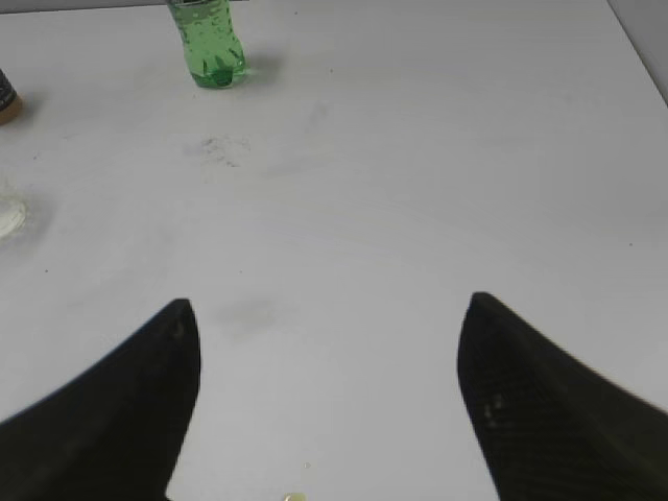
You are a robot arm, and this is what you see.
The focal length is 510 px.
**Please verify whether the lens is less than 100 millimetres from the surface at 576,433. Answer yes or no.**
yes

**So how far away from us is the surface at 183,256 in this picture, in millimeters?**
413

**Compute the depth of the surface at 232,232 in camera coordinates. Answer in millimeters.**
425

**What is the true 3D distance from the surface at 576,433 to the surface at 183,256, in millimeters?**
374

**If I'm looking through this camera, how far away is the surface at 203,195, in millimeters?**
451

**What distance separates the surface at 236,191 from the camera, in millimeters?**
451

